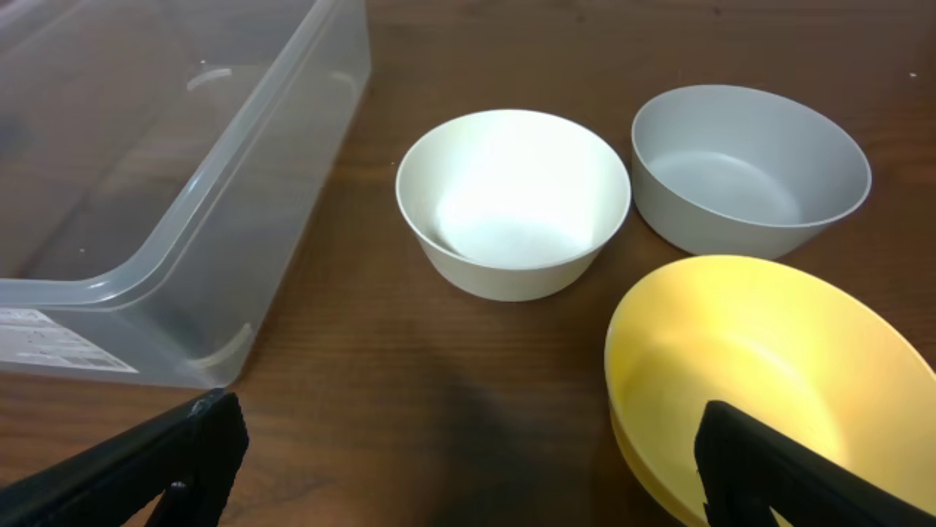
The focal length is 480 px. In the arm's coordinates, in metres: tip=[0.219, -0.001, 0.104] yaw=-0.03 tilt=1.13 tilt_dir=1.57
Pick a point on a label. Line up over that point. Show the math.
Label: at (35, 340)
Spot straight below the gripper: below the picture
Error right in the picture ≈ -0.174 m
Error up in the picture ≈ 0.062 m
Picture right, in the arm's axes = (cos(yaw), sin(yaw)) = (cos(-0.03), sin(-0.03)) = (1.000, -0.030)
Picture up, in the arm's axes = (-sin(yaw), cos(yaw)) = (0.030, 1.000)
Move = error right × picture right + error up × picture up = -0.174 × (1.000, -0.030) + 0.062 × (0.030, 1.000) = (-0.172, 0.067) m
Goal = tip + move = (0.219, -0.001) + (-0.172, 0.067) = (0.047, 0.066) m
Length of the move = √((-0.172)² + 0.067²) = 0.185 m
Lined up already (within 0.02 m)? 0.185 ≥ 0.02, so no
